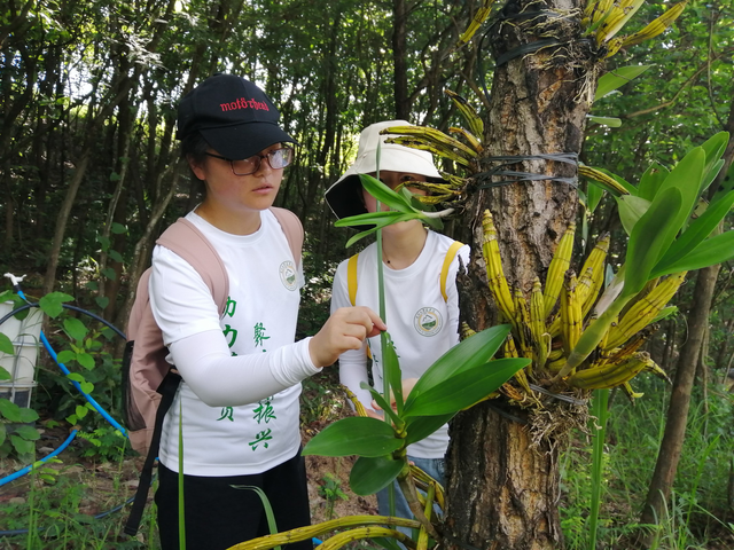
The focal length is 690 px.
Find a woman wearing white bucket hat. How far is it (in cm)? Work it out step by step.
Location: (401, 285)
Edges: (384, 124), (412, 516)
Apparent size = sqrt((412 - 384)**2 + (516 - 124)**2) = 393 px
Physical size ~ 93.7 cm
Depth = focal length * physical size / apparent size = 690 * 93.7 / 393 = 164.5 cm
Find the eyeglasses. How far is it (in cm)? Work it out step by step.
Location: (256, 160)
Edges: (204, 154), (293, 157)
Apparent size = sqrt((293 - 204)**2 + (157 - 154)**2) = 89 px
Physical size ~ 18.9 cm
Depth = focal length * physical size / apparent size = 690 * 18.9 / 89 = 146.5 cm
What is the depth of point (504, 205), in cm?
106.3
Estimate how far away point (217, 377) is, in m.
1.18
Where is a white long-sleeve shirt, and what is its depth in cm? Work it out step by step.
Location: (232, 353)
Edges: (232, 474), (234, 236)
Apparent size = sqrt((234 - 232)**2 + (474 - 236)**2) = 238 px
Physical size ~ 51.8 cm
Depth = focal length * physical size / apparent size = 690 * 51.8 / 238 = 150.2 cm
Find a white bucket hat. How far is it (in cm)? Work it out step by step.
Location: (368, 165)
Edges: (327, 202), (412, 125)
Apparent size = sqrt((412 - 327)**2 + (202 - 125)**2) = 115 px
Physical size ~ 26.9 cm
Depth = focal length * physical size / apparent size = 690 * 26.9 / 115 = 161.4 cm
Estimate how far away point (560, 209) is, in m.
1.06
